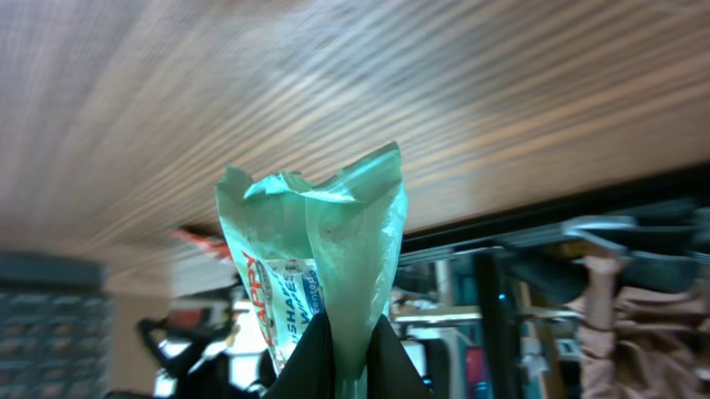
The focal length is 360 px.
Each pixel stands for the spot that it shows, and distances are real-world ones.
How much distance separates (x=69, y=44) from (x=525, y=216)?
0.29 meters

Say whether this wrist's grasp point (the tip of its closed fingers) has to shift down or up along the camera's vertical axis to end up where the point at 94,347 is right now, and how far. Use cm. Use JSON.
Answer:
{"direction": "down", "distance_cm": 14.1}

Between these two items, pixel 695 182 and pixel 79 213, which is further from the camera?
pixel 79 213

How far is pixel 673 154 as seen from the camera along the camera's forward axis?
20.1 centimetres

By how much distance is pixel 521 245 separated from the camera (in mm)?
302

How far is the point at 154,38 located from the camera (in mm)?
117

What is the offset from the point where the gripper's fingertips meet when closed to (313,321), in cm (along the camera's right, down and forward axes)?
(-0.9, -0.6, -1.0)

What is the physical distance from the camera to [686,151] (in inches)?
7.76

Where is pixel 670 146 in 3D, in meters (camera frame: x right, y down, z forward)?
(0.173, -0.028, 0.193)

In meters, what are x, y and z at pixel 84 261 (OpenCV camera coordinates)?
(-0.328, 0.077, 0.438)

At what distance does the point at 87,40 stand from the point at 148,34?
0.02m

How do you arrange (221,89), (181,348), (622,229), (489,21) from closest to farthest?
(489,21) → (221,89) → (622,229) → (181,348)

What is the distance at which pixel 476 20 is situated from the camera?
112 mm

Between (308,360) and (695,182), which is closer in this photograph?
(308,360)

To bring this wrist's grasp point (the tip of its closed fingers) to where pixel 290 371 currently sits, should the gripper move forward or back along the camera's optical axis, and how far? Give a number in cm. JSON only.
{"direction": "back", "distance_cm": 3.2}

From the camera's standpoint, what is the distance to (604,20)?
113 millimetres

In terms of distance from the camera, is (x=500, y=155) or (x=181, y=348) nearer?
(x=500, y=155)

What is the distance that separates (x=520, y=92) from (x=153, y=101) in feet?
0.49

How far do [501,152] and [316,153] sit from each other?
3.97 inches

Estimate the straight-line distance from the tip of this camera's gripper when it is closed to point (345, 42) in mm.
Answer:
91

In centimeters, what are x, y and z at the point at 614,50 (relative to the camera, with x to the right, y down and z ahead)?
(9.2, -5.2, 12.5)

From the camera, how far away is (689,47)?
12.4 cm

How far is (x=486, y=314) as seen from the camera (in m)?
0.31

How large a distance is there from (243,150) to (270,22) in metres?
0.09

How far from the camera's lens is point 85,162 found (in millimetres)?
196

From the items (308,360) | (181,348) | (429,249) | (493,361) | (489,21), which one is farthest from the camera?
(181,348)

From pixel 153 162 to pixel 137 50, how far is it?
9.0cm
